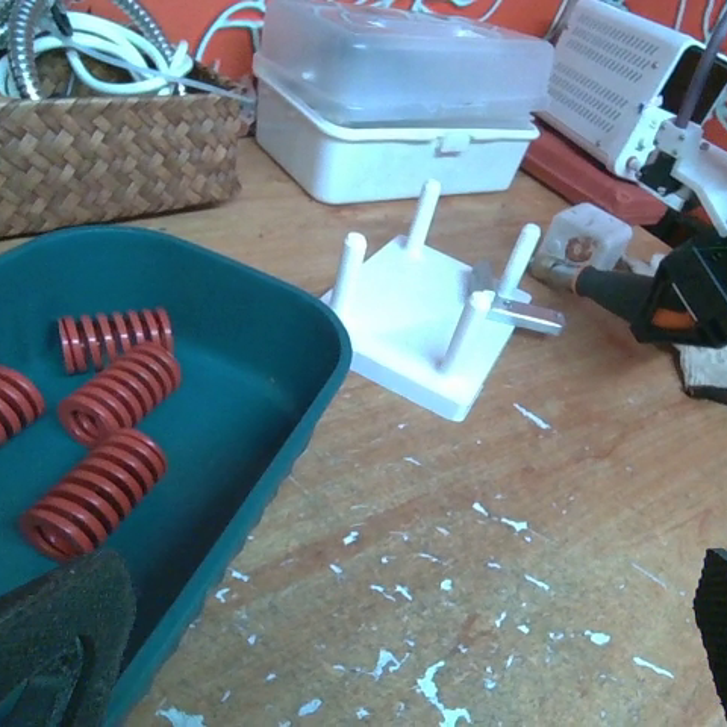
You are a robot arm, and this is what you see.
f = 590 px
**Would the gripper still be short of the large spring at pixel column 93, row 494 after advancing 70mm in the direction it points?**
yes

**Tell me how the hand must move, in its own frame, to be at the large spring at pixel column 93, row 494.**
123mm left; 69mm down; 110mm forward

